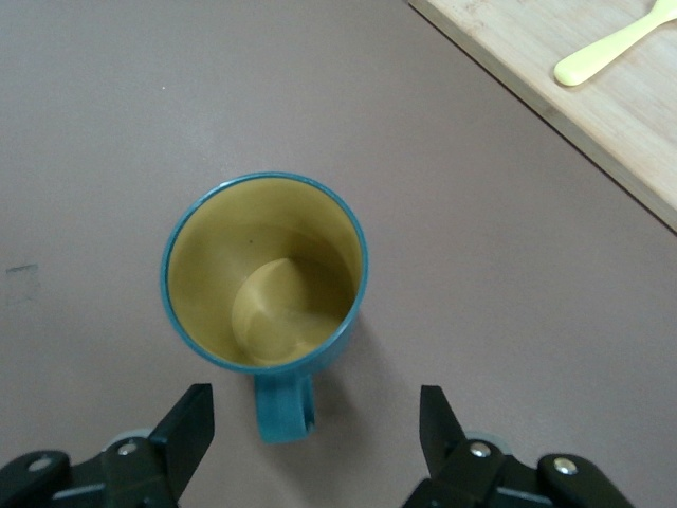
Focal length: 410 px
Of the board near [593, 116] and the spot at pixel [565, 428], the camera is farther from the board near [593, 116].
Of the spot at pixel [304, 185] and the cup near [264, 275], the camera is farther from the cup near [264, 275].
Of the spot at pixel [239, 211] and the spot at pixel [562, 122], the camera is farther from the spot at pixel [562, 122].
Of the spot at pixel [392, 167] and the spot at pixel [551, 485], the camera is farther from the spot at pixel [392, 167].
Relative to the camera, the spot at pixel [652, 224] sits at a depth of twenty-seven centimetres.
As the crow flies, the cup near [264, 275] to the spot at pixel [565, 428] is nineteen centimetres.
